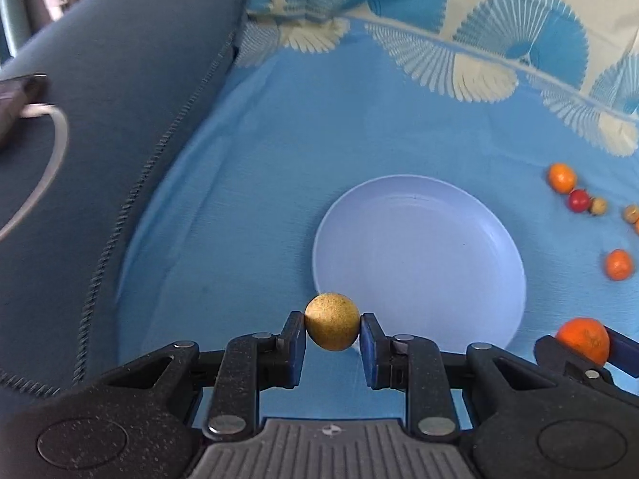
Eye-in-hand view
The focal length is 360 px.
Question: Would the part of the pale blue plate @ (421,250) survive a crop that discards the left half of the image?
Answer: yes

Question: Suppose the lens faces south horizontally: is the pale blue plate @ (421,250) more to the west or east of the image centre?
Answer: west

